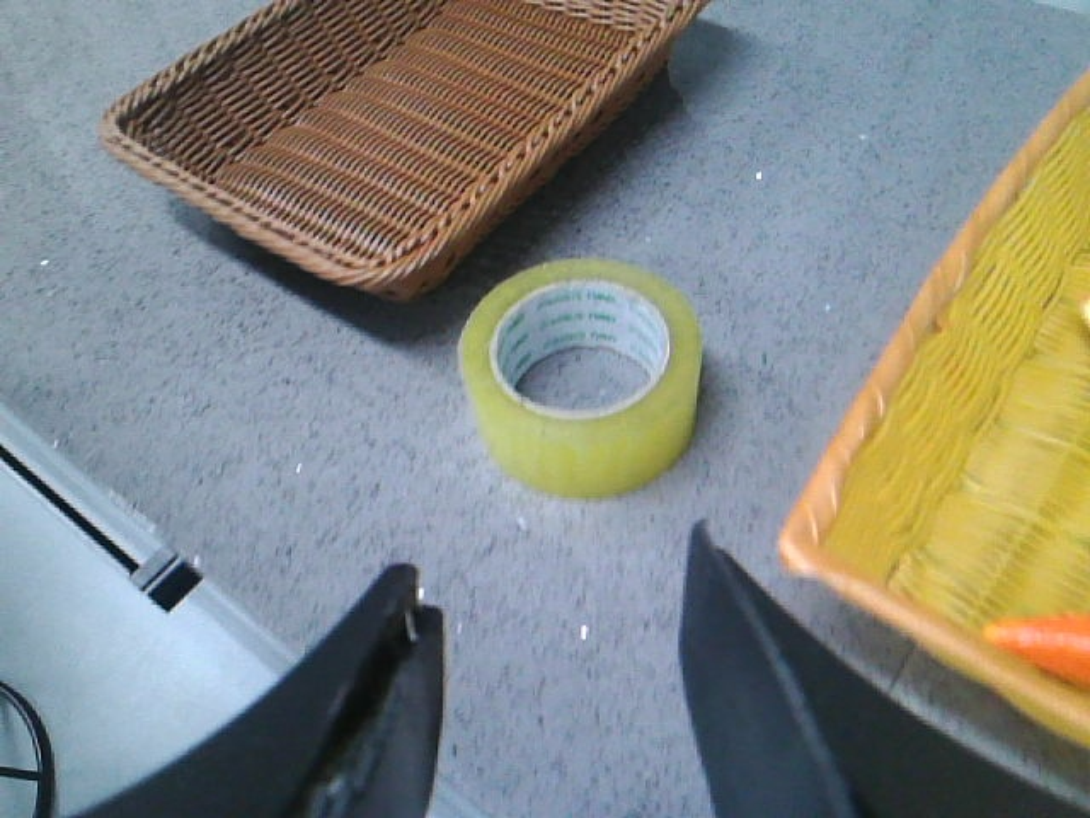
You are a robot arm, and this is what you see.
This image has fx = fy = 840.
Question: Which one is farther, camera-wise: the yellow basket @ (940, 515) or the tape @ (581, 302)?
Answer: The tape.

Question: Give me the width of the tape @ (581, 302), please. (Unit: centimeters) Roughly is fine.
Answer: Roughly 10 centimeters.

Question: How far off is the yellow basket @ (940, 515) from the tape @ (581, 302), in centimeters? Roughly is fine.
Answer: Roughly 18 centimeters.

